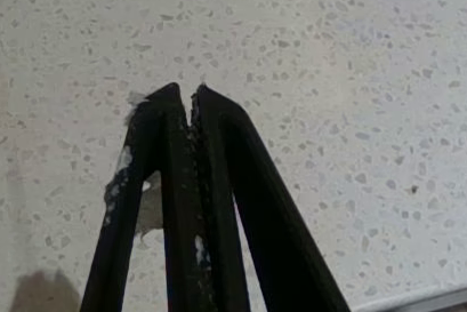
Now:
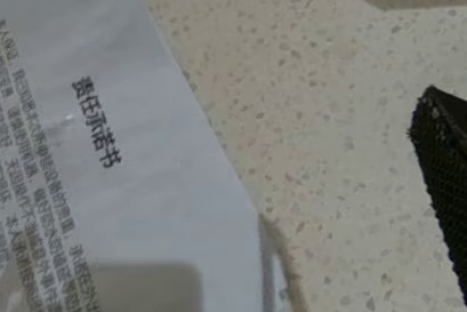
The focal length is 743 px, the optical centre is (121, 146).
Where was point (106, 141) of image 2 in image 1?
out of view
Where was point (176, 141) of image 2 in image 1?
out of view
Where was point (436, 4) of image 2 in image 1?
out of view
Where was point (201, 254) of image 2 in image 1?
out of view
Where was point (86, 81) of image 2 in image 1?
out of view
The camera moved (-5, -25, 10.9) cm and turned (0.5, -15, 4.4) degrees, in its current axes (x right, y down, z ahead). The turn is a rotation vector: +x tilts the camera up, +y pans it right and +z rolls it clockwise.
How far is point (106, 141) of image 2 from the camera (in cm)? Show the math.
Same point in image 1: out of view, so can't triangulate
Depth by eye ≈ 31.8 cm
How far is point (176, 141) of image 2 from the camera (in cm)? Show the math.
Same point in image 1: out of view, so can't triangulate
Depth by eye ≈ 31.0 cm
